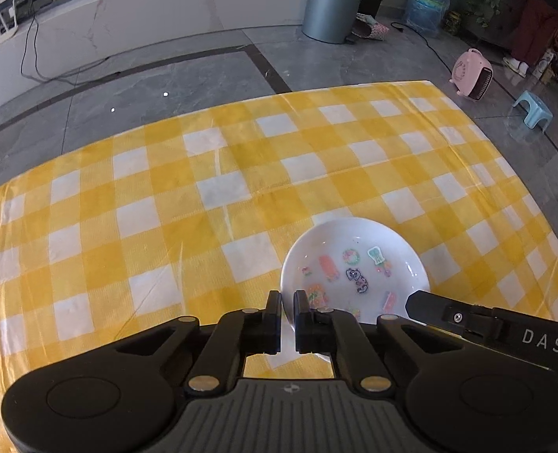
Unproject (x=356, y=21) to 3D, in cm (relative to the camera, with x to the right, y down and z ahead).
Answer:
(39.1, -106.2, 120.7)

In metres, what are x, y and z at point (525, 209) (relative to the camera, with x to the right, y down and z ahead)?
(0.280, -0.021, 0.246)

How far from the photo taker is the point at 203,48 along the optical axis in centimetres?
106.0

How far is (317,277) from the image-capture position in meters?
0.18

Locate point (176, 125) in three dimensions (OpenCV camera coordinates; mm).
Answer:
(-92, -90, 240)

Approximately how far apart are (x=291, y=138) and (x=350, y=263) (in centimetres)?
12.1

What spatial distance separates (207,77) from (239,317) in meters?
1.05

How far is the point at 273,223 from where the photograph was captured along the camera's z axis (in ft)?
0.66

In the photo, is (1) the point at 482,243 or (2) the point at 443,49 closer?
(1) the point at 482,243

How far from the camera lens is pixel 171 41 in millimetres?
1086

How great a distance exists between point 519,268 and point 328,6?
133.1 cm

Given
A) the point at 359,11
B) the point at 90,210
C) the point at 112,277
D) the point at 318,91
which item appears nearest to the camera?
the point at 112,277

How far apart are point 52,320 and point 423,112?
1.332ft

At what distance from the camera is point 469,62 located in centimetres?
103.3

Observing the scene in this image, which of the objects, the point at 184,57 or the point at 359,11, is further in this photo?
the point at 359,11

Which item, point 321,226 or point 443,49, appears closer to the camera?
point 321,226

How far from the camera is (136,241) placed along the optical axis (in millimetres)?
183

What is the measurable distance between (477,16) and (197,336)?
2748 mm

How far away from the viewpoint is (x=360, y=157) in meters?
0.24

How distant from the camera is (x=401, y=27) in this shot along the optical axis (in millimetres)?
1518

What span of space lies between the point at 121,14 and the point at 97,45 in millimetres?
176

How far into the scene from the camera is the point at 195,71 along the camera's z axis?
37.87 inches

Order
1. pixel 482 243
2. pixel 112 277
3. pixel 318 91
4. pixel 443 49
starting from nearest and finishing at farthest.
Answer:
pixel 112 277 < pixel 482 243 < pixel 318 91 < pixel 443 49
